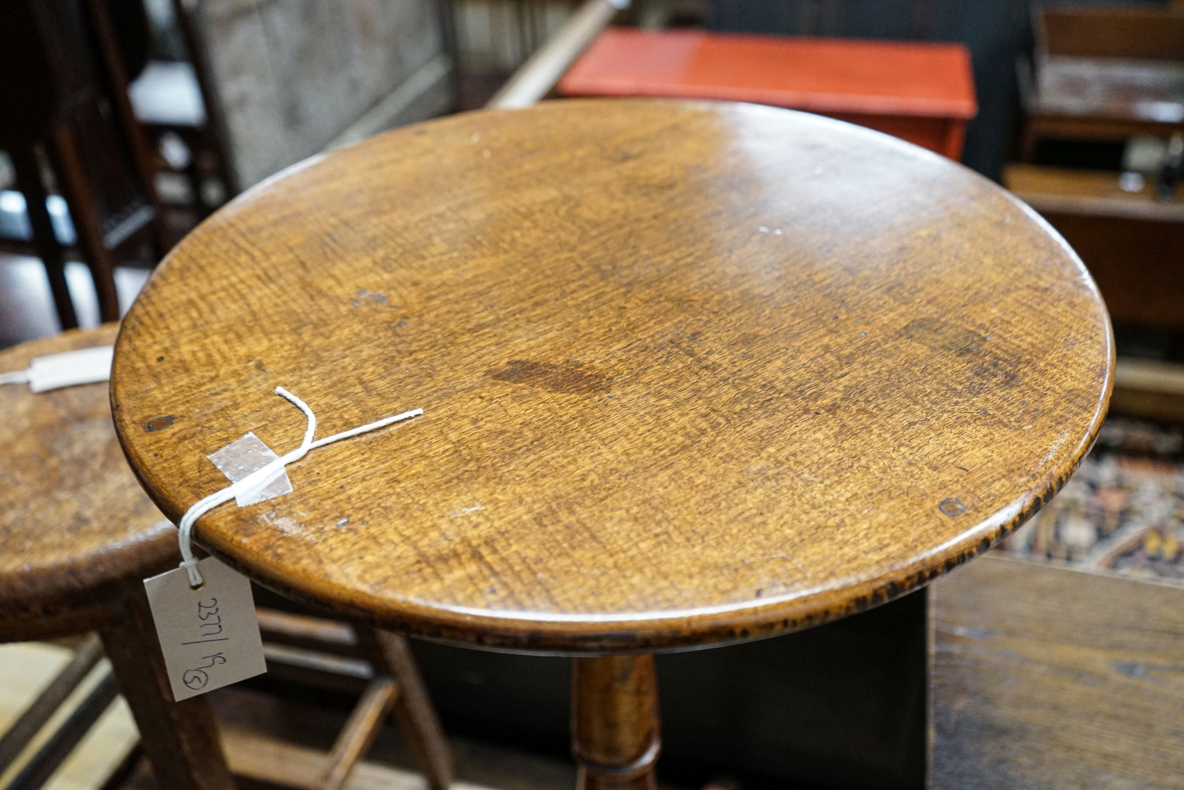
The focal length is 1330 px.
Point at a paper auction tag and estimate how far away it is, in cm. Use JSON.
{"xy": [206, 628], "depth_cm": 59.2}
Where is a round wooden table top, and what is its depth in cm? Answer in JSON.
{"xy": [617, 370], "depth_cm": 61.0}
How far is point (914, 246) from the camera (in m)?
0.702
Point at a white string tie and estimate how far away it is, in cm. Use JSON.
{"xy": [266, 475], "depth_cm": 54.8}
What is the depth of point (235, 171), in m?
1.707
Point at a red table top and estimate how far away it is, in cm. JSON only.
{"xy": [779, 70], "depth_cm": 186.2}
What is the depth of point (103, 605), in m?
0.704
